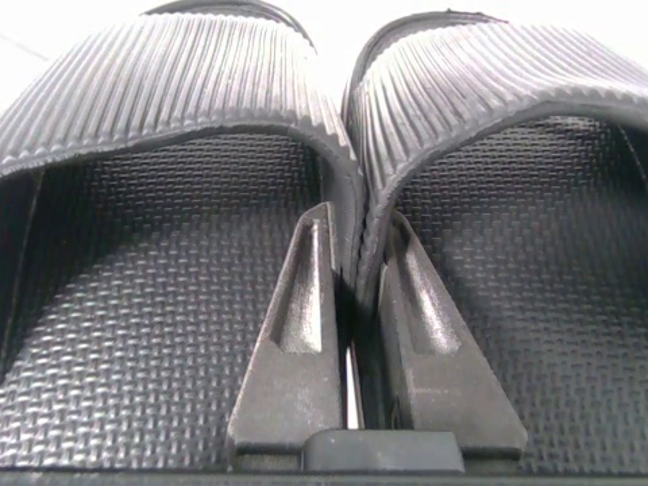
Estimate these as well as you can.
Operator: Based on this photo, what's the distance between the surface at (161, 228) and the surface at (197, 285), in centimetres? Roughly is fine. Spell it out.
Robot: Three centimetres.
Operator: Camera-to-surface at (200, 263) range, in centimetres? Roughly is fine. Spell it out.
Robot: Sixteen centimetres.
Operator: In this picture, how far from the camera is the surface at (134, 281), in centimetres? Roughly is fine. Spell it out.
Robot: Fifteen centimetres.
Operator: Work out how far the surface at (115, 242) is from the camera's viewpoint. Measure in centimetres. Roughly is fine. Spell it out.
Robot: Sixteen centimetres.
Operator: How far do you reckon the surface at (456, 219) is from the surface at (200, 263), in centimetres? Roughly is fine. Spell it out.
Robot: Ten centimetres.
